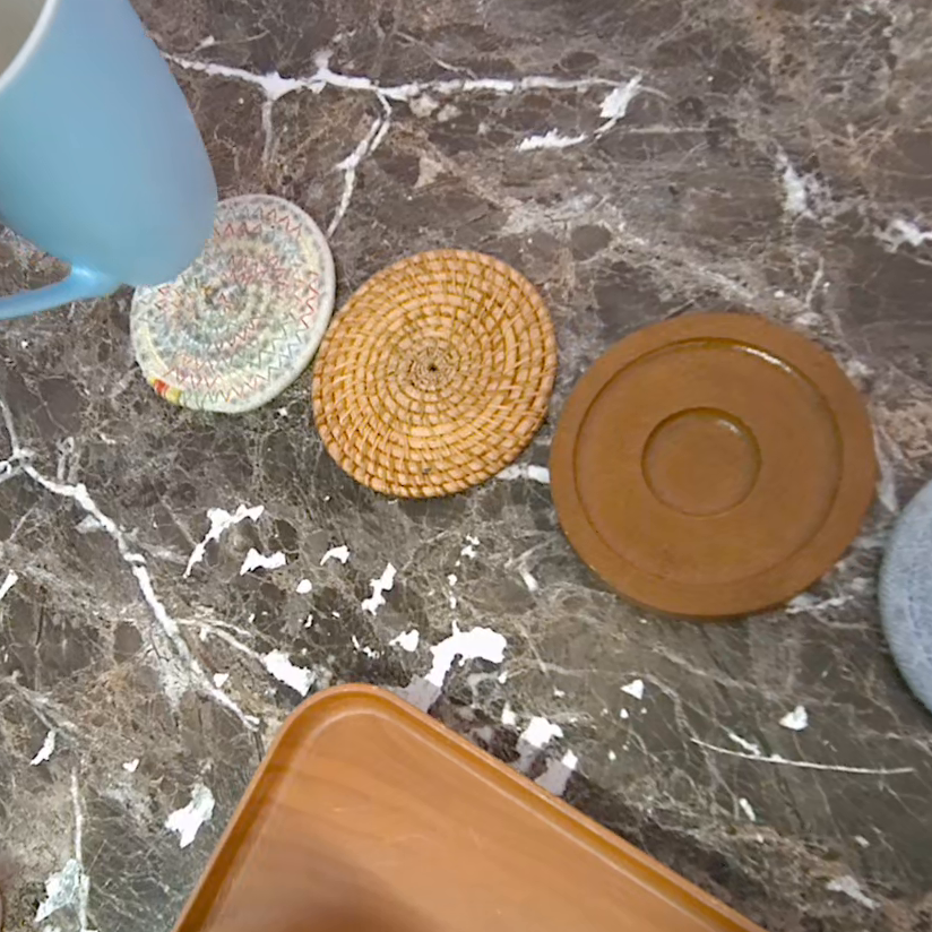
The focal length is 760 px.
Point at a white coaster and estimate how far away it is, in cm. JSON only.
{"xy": [250, 319], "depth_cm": 35.4}
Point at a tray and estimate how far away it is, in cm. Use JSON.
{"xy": [425, 835], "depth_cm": 28.2}
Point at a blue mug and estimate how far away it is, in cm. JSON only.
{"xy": [36, 93], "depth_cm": 21.3}
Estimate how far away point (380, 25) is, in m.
0.381
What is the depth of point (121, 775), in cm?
32.8
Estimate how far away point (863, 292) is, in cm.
28.3
